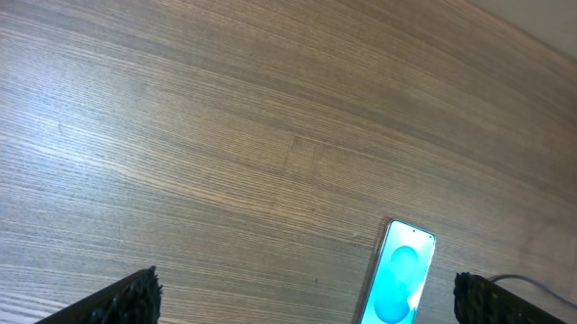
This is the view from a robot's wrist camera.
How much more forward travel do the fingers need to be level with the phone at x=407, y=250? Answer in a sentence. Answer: The gripper's remaining advance to be level with the phone at x=407, y=250 is 24 cm.
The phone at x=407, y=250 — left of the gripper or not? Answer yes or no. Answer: no
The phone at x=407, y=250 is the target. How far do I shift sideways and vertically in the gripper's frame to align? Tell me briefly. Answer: You'd move 12 cm to the right and 18 cm down.
